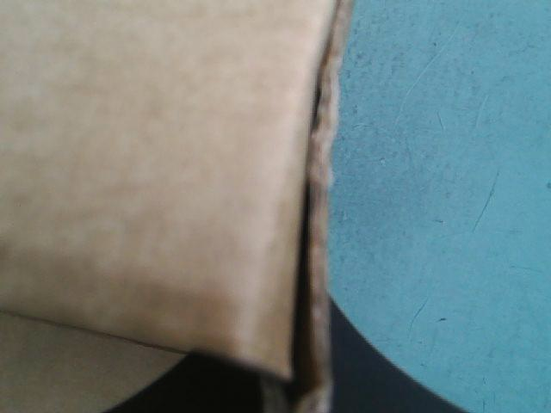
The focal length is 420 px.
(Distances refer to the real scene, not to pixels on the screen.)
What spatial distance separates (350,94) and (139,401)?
243 millimetres

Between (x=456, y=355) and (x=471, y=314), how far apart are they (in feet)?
0.08

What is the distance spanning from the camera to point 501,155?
10.58 inches

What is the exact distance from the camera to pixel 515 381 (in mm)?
234

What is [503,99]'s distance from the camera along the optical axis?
0.28 m

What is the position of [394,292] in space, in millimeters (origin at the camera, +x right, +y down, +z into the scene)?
(69, 60, 244)

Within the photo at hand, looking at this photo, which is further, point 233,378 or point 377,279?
point 377,279

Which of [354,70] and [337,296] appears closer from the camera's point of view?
[337,296]

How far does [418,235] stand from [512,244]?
0.06 metres

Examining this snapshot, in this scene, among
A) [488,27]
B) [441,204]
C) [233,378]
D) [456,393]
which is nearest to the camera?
[233,378]

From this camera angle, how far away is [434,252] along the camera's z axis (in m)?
0.25

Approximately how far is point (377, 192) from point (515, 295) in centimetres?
9.6

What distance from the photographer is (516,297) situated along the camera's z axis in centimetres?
24.6

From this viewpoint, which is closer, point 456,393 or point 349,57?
point 456,393

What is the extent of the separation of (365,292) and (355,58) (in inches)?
5.95

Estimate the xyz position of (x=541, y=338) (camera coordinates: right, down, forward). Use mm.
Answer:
(149, 85, 240)

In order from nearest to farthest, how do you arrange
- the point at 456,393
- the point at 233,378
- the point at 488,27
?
the point at 233,378
the point at 456,393
the point at 488,27

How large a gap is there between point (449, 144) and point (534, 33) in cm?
10.4

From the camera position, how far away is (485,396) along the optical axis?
0.758 ft

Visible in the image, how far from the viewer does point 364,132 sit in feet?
0.89

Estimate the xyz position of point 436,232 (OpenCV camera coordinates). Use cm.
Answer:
(9.7, 2.7, 25.4)

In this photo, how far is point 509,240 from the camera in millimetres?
255

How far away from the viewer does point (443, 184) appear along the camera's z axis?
0.26 meters
